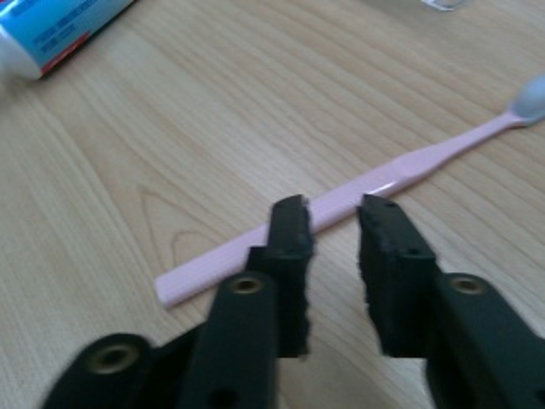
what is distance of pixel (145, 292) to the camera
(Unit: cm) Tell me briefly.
Measured from the camera, pixel (145, 292) is 14.7 centimeters away.
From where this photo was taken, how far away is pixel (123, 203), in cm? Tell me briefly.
Along the camera's viewing axis, pixel (123, 203) is 16.9 centimeters out.
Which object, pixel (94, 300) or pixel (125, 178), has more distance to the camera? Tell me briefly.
Ranking pixel (94, 300) and pixel (125, 178) by depth, the farther comes out as pixel (125, 178).
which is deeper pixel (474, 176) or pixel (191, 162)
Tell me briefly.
When pixel (474, 176) and pixel (191, 162) are compared by camera distance, the farther is pixel (191, 162).
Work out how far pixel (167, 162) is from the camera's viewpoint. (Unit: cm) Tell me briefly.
From the lens, pixel (167, 162) is about 17.5 centimeters away.
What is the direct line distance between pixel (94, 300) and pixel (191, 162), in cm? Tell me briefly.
distance from pixel (94, 300) to pixel (191, 162) is roughly 6.9 centimeters
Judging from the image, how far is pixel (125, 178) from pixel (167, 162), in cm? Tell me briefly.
The estimated distance from pixel (167, 162) to pixel (125, 178) is 2.1 centimeters.
